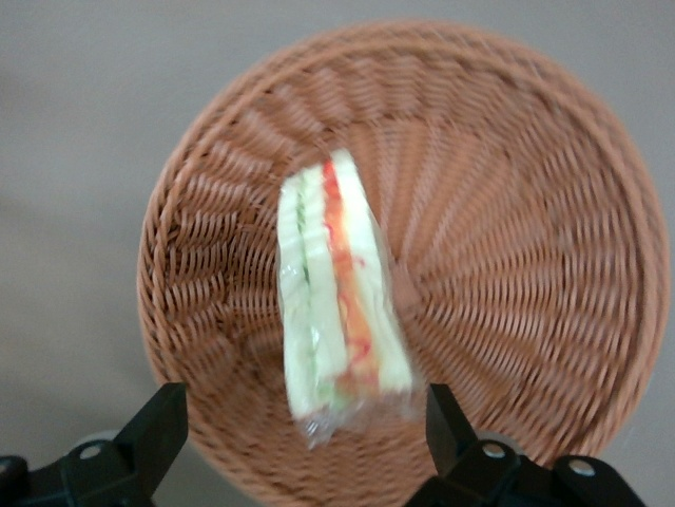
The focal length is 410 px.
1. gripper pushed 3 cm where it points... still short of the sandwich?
No
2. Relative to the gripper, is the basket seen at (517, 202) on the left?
No
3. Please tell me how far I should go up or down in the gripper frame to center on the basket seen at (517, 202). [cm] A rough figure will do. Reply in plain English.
Move the gripper 7 cm up.
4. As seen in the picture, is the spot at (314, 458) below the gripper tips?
Yes.
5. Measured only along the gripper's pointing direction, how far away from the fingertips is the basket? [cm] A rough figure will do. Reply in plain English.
That'd be 10 cm.
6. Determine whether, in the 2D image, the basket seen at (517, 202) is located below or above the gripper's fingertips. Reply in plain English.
In the 2D image, the basket seen at (517, 202) is above the gripper's fingertips.
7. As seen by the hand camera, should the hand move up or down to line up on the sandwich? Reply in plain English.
Go up to aim at the sandwich.
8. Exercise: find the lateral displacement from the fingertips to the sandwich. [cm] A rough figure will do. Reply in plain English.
1 cm to the right or so.
